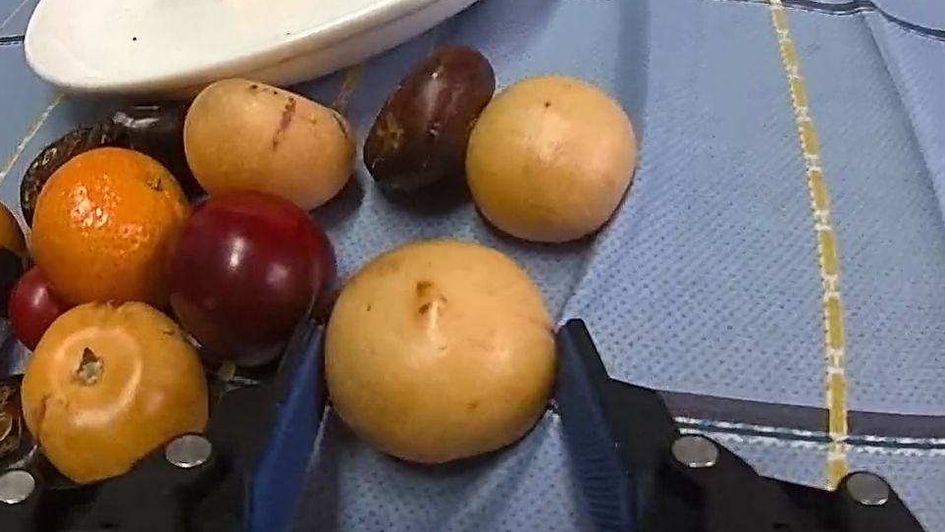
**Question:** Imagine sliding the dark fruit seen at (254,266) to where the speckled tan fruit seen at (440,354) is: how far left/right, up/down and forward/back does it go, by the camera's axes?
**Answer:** 3.8 centimeters to the right, 1.3 centimeters down, 1.8 centimeters back.

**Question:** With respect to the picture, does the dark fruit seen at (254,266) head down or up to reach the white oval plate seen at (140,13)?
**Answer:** Up.

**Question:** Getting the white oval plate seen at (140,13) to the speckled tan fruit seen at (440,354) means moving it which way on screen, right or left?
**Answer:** Right.

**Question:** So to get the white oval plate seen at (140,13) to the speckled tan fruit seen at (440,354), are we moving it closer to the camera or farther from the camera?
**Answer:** Closer.

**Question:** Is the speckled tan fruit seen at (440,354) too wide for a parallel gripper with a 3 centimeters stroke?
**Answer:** Yes.

